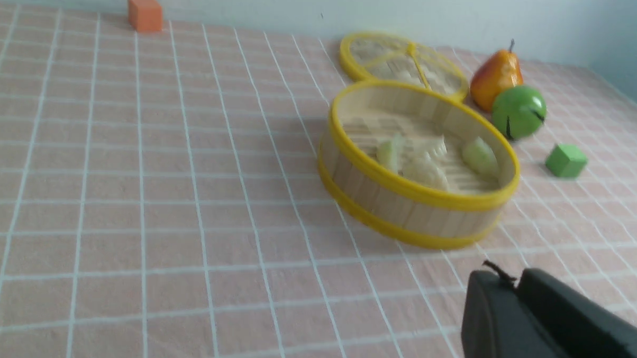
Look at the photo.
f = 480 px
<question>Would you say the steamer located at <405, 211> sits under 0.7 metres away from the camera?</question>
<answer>Yes</answer>
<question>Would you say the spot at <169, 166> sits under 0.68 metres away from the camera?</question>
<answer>Yes</answer>
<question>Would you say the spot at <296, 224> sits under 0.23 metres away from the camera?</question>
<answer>No</answer>
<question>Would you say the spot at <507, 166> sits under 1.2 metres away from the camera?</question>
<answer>Yes</answer>
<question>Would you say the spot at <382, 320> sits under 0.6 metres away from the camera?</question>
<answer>Yes</answer>
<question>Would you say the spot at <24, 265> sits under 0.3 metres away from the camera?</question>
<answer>No</answer>
